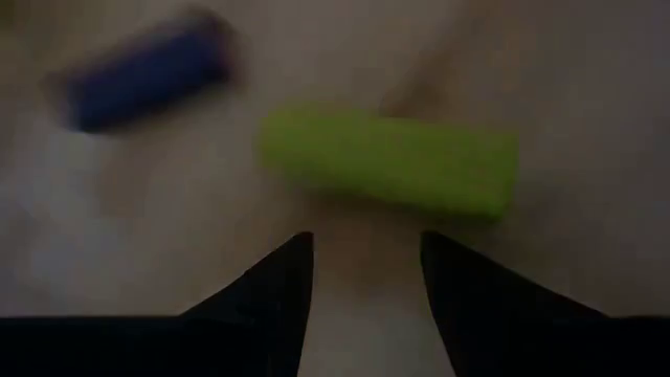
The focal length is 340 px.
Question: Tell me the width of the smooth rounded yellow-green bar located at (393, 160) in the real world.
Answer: about 2.5 cm

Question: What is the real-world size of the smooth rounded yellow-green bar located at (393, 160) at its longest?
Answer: about 7.8 cm

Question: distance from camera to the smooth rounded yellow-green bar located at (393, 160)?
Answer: about 10.0 cm

